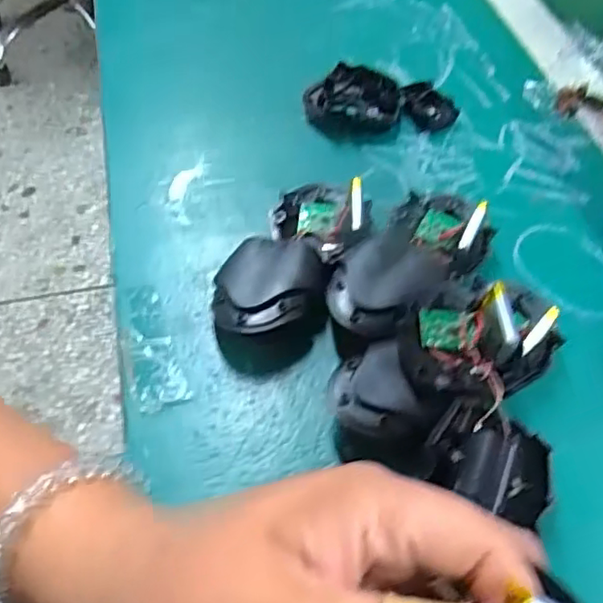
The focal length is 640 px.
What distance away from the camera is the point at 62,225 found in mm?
1374

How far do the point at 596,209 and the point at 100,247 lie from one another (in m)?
1.125

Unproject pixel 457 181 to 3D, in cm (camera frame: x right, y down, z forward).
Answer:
(9.4, -7.2, 38.5)

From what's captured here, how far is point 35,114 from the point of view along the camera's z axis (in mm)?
1610

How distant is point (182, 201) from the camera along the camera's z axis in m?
0.366

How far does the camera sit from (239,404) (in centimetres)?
29.3

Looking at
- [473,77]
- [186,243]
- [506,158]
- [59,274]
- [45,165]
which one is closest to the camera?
[186,243]

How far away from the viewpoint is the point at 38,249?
1.320m

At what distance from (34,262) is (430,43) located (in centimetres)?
105.8

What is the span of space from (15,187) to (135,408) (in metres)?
1.345

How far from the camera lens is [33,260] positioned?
1.316 m

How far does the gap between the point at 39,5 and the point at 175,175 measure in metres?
1.703

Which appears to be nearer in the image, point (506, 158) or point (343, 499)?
point (343, 499)

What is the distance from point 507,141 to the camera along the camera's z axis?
1.327 ft

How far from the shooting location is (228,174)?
383 mm

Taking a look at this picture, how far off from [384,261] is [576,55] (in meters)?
0.238

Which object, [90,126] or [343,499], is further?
[90,126]

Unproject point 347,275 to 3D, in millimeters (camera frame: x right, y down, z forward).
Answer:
(22, -12, 306)

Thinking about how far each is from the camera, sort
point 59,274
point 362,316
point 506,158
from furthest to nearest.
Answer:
point 59,274 > point 506,158 > point 362,316

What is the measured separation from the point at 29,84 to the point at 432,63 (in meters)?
1.478

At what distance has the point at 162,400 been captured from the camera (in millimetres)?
292

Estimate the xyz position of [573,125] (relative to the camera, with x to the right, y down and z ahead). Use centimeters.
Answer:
(17.5, -11.3, 41.1)

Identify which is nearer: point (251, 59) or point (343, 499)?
point (343, 499)
